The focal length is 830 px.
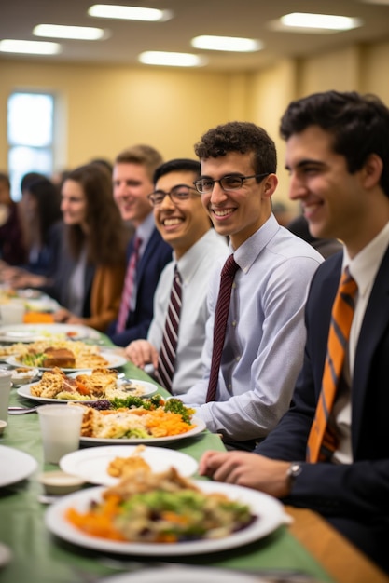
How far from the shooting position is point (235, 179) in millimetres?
2570

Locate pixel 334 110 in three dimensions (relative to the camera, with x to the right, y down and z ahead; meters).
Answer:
(0.29, -0.37, 1.69)

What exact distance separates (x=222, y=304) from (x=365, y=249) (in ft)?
3.02

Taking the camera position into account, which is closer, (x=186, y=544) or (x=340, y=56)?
(x=186, y=544)

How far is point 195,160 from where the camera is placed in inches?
137

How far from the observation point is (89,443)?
1.76m

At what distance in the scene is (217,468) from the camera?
1.56 m

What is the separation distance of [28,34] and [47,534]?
10.5 meters

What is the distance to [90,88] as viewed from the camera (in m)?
13.2

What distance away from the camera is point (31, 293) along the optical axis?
5641mm

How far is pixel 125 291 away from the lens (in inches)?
174

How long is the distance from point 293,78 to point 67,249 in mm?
7230

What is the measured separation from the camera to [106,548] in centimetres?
111

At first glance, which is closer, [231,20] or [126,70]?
[231,20]

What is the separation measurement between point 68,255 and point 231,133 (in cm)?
353

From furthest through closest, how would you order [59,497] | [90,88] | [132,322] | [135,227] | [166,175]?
[90,88], [135,227], [132,322], [166,175], [59,497]

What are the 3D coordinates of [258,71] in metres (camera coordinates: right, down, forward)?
(1.04, -3.56, 13.32)

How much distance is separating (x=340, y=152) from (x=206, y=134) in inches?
37.7

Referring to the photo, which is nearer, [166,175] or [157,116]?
[166,175]

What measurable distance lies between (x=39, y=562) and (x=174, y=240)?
229cm

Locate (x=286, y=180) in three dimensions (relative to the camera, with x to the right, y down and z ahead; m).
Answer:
(1.35, -1.63, 12.07)

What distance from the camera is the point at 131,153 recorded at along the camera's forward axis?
4410mm

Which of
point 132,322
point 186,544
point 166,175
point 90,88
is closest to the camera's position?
point 186,544
